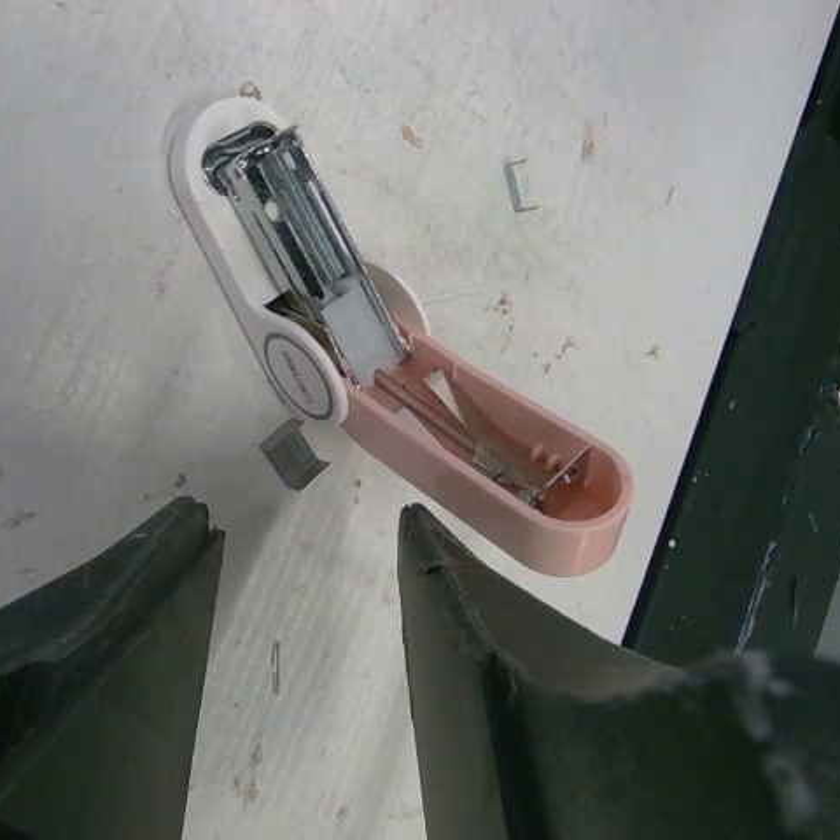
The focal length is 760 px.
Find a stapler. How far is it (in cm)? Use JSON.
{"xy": [525, 476], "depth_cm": 13.3}
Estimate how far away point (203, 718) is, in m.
0.168
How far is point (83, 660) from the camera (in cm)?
7.4
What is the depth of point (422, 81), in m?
0.181
